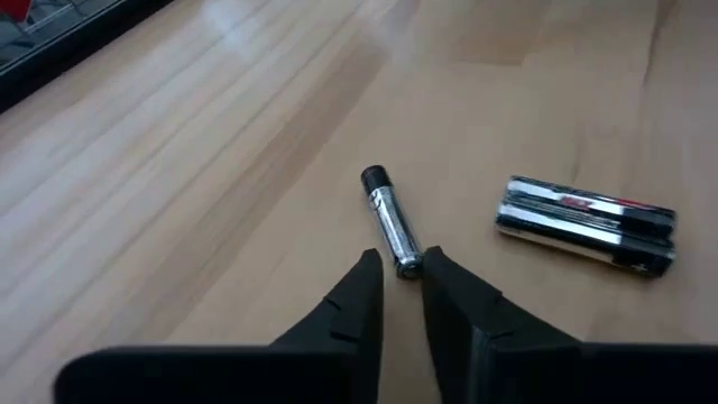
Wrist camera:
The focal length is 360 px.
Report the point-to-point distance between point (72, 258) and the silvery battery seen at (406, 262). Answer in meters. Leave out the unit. 0.14
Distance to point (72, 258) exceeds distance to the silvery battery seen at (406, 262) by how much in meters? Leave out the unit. 0.04
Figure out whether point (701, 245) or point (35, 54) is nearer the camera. point (701, 245)
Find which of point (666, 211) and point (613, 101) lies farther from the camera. point (613, 101)
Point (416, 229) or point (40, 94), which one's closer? point (416, 229)
